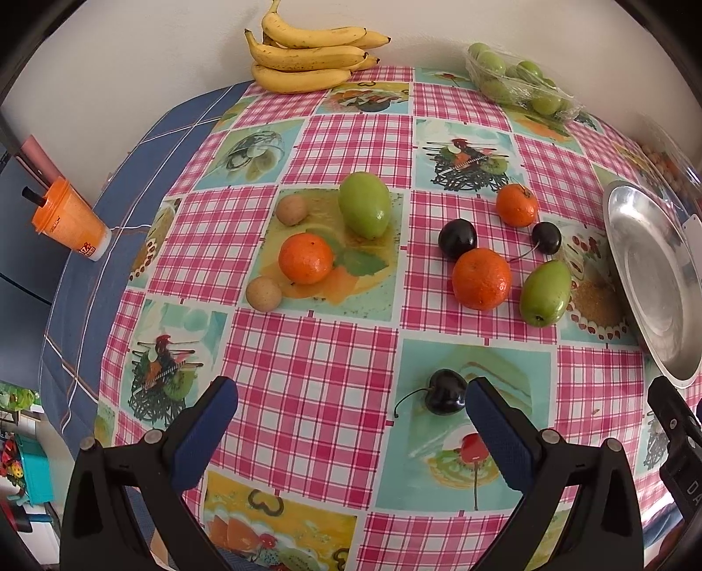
Seen from the camera, of the small round tan fruit seen at column 264, row 296 and the orange tomato-like fruit seen at column 481, row 280 the further one is the small round tan fruit.
The segment joining the orange tomato-like fruit seen at column 481, row 280 and the small round tan fruit seen at column 264, row 296 has a length of fourteen centimetres.
